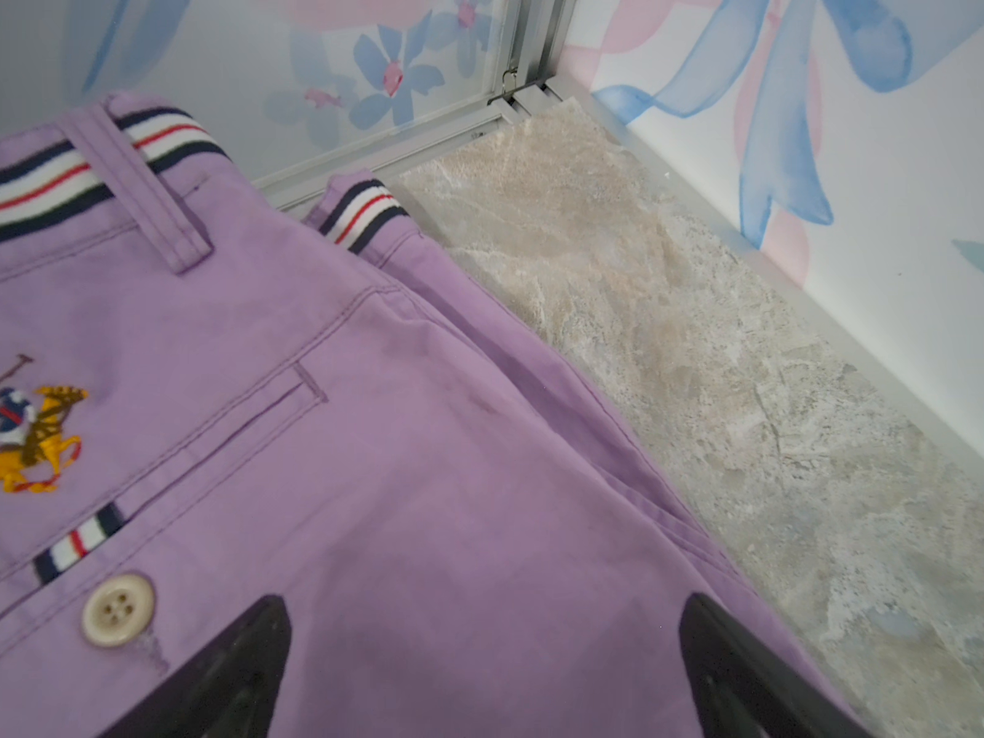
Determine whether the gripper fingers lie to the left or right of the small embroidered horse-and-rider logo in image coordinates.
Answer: Right.
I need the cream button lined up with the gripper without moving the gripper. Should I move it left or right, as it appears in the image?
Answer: Right.
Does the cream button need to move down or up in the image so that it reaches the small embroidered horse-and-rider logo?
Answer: Up.
